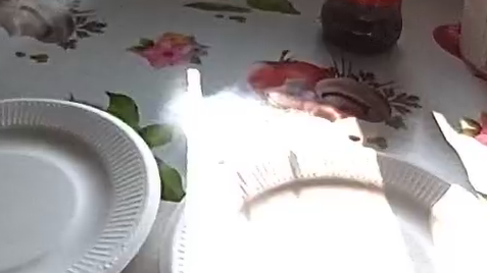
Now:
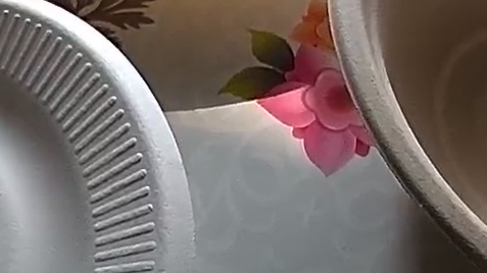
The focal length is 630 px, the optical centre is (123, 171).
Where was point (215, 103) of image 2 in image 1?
out of view
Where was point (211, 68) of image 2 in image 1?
out of view
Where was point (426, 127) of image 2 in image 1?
out of view
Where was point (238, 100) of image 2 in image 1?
out of view
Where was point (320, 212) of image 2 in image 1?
out of view
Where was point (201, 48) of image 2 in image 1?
out of view
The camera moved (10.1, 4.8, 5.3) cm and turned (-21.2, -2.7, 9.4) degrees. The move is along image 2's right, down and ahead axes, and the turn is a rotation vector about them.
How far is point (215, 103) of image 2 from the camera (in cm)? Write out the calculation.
Match in image 1: out of view, so can't triangulate
Depth ≈ 17.2 cm
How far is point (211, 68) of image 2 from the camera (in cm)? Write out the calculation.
Match in image 1: out of view, so can't triangulate
Depth ≈ 17.8 cm
